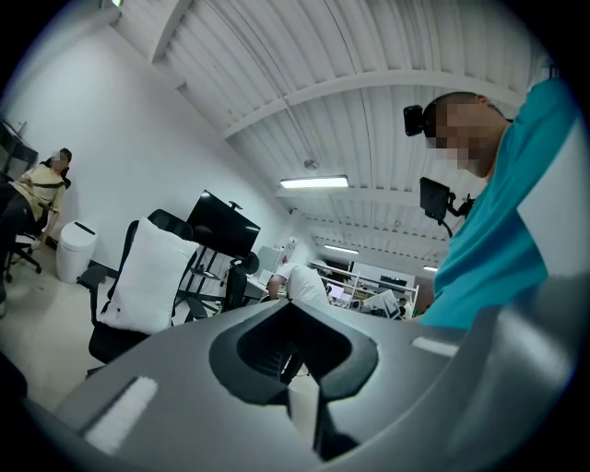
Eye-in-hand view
Query: Need the closer of the surface at column 278, row 196 and the surface at column 324, row 168 to the camera.
Result: the surface at column 324, row 168
Query: From the camera, how far is the surface at column 221, row 114?
Result: 5.6 ft
Query: How far does the camera sit from the surface at column 422, row 213?
Result: 6.6 ft
Query: Please compute the straight-line distance between the surface at column 422, row 213 and the surface at column 278, row 196.
Result: 10.0 ft
Query: Tell me if the surface at column 236, row 141 is farther away than the surface at column 199, row 118. Yes or no?
Result: yes
Query: How far away does the surface at column 390, row 304 sit from the point where this was shot?
Result: 0.8 ft
Query: Checking: how far is the surface at column 236, row 141 from the surface at column 199, row 118?
Result: 2.5 ft
